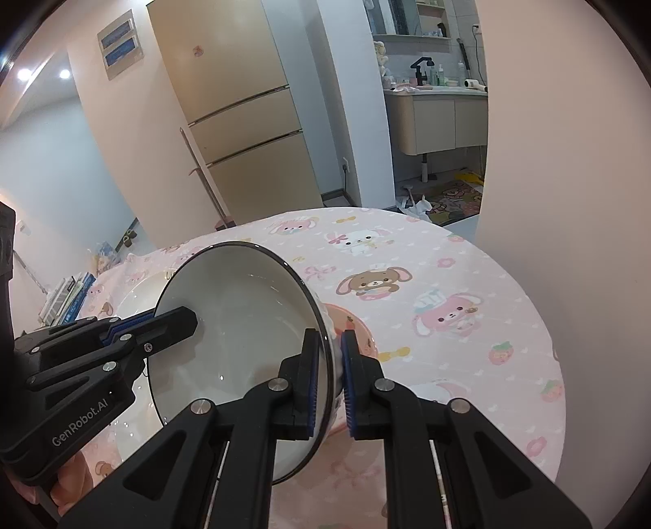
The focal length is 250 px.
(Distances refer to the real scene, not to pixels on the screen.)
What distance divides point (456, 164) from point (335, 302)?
2222 millimetres

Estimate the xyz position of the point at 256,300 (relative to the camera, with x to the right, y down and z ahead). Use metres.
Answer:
(-0.037, 0.016, 0.136)

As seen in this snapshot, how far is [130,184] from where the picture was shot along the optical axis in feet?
4.580

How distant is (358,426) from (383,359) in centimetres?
19.2

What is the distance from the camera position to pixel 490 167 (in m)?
0.376

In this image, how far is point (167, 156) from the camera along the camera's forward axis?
1.359m

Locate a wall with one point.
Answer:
(570, 163)

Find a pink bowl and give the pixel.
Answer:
(358, 330)

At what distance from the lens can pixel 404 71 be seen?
1.286 m

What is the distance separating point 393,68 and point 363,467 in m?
1.993

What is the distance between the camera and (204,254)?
4.76 inches

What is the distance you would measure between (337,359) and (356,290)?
22.8 centimetres

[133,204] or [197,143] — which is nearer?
[197,143]

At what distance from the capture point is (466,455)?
4.3cm

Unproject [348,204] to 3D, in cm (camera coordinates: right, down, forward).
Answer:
(18.9, -50.9, 184.1)

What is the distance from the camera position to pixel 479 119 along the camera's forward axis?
47.54 inches

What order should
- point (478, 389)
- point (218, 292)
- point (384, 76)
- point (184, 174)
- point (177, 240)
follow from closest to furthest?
point (218, 292) → point (478, 389) → point (384, 76) → point (184, 174) → point (177, 240)

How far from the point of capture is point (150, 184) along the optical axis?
1.454m

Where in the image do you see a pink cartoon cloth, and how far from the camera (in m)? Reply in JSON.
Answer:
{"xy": [448, 305], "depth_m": 0.269}

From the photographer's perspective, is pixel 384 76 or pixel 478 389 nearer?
pixel 478 389
